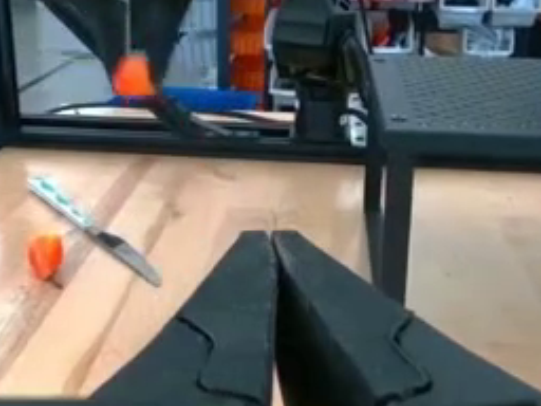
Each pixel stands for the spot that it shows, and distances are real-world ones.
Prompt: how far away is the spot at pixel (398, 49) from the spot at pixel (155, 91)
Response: 1905 mm

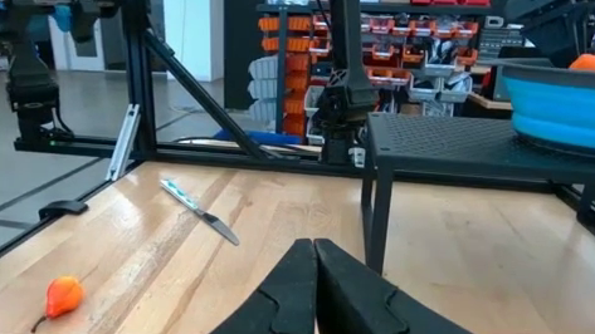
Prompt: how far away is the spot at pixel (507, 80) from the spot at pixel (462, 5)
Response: 1894 mm

